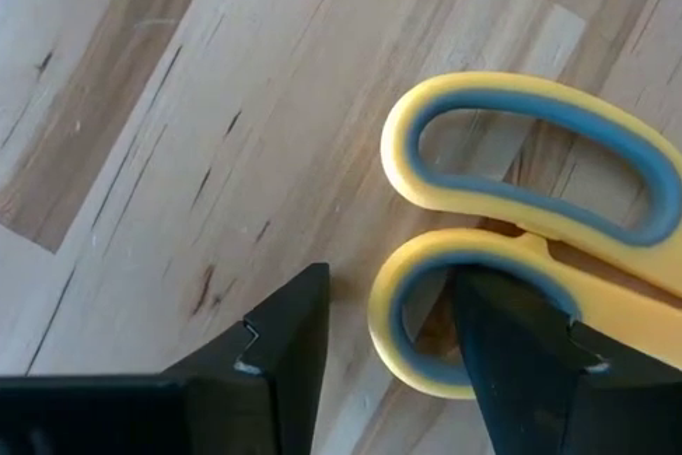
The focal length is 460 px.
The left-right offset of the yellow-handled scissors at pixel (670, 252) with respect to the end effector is 6 centimetres right.
